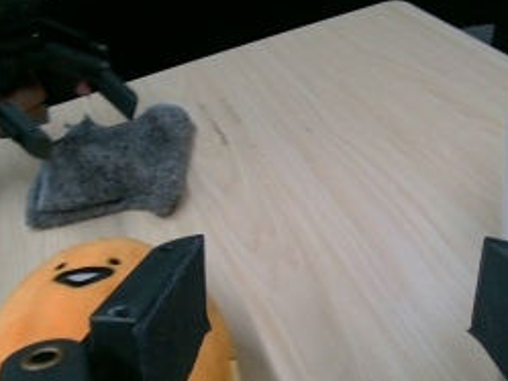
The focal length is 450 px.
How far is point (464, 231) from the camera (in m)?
0.340
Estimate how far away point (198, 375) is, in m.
0.204
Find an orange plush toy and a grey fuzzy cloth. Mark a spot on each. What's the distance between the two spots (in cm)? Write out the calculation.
Orange plush toy: pixel (74, 282), depth ≈ 20.8 cm
Grey fuzzy cloth: pixel (113, 170), depth ≈ 38.2 cm
Offset across the image ≈ 9.4 cm
Depth offset = 38.2 - 20.8 = 17.4 cm
Straight-line distance = √(offset across the image² + depth offset²) = √(9.4² + 17.4²) = 19.8 cm
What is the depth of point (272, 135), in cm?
45.2
